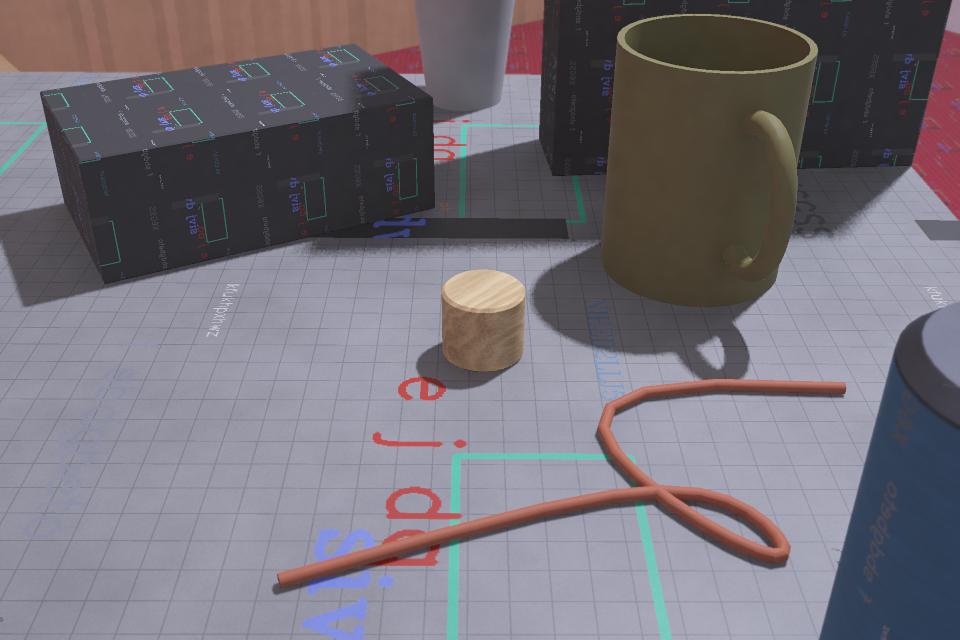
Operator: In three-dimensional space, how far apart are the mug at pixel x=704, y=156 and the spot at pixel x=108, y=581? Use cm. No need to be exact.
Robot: 28
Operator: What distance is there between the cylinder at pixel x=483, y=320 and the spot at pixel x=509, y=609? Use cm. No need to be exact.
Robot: 13
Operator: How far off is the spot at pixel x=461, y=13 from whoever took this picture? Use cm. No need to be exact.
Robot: 63
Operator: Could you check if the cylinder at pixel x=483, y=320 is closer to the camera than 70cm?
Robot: Yep.
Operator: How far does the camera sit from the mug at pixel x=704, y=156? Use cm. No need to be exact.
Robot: 43
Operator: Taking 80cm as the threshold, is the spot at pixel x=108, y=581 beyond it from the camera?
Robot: Nope.
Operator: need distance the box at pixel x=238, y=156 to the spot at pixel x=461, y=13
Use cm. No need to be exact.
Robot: 21
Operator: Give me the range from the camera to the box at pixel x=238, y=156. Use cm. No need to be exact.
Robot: 48
